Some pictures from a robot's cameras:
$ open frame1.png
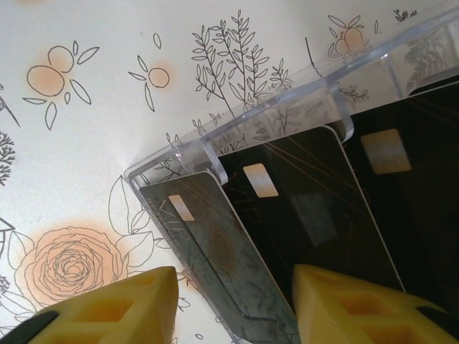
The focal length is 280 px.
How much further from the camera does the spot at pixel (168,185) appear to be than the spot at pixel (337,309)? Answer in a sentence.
The range offset of the spot at pixel (168,185) beyond the spot at pixel (337,309) is 30 millimetres.

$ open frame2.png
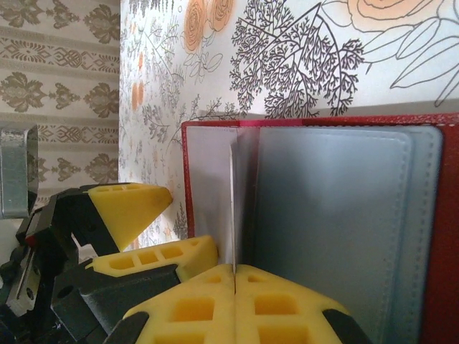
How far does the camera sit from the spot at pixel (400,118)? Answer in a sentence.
The spot at pixel (400,118) sits 67 millimetres from the camera.

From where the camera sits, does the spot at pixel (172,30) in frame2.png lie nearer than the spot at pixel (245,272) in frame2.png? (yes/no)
no

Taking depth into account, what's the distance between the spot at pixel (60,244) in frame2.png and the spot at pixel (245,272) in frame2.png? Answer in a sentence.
A string stretched from the spot at pixel (60,244) in frame2.png to the spot at pixel (245,272) in frame2.png would measure 133 millimetres.

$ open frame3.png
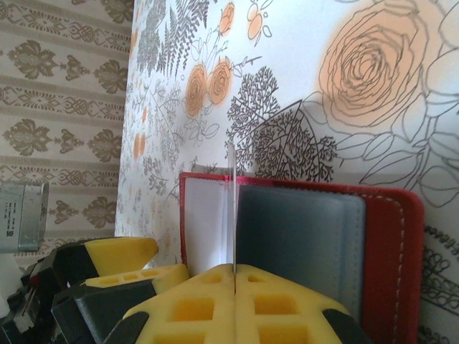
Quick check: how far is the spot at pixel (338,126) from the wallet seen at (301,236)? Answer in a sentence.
distance from the spot at pixel (338,126) to the wallet seen at (301,236) is roughly 39 millimetres

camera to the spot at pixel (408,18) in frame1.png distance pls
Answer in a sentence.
The spot at pixel (408,18) in frame1.png appears at a camera distance of 140 millimetres.

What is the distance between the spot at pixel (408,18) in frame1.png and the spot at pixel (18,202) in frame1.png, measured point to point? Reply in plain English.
Straight-line distance, the spot at pixel (408,18) in frame1.png to the spot at pixel (18,202) in frame1.png: 198 millimetres.

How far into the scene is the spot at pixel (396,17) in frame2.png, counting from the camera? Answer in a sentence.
Along the camera's viewing axis, the spot at pixel (396,17) in frame2.png is 72 millimetres out.

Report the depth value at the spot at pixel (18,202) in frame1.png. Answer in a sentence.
Along the camera's viewing axis, the spot at pixel (18,202) in frame1.png is 109 millimetres out.

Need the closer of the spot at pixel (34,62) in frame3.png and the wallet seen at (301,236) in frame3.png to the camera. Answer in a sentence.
Weighing the spot at pixel (34,62) in frame3.png against the wallet seen at (301,236) in frame3.png for camera distance, the nearer is the wallet seen at (301,236) in frame3.png.

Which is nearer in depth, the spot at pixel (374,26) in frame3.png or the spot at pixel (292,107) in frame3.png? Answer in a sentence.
Comparing the spot at pixel (374,26) in frame3.png with the spot at pixel (292,107) in frame3.png, the nearer to the camera is the spot at pixel (374,26) in frame3.png.

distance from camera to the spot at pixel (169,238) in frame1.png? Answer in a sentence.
By my estimate, the spot at pixel (169,238) in frame1.png is 123 millimetres from the camera.

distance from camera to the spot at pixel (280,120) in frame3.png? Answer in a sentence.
Measured from the camera, the spot at pixel (280,120) in frame3.png is 122 millimetres away.

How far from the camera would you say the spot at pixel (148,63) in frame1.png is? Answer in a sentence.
The spot at pixel (148,63) in frame1.png is at a depth of 114 millimetres.

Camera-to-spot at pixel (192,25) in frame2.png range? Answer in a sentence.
The distance from the camera to the spot at pixel (192,25) in frame2.png is 194 millimetres.

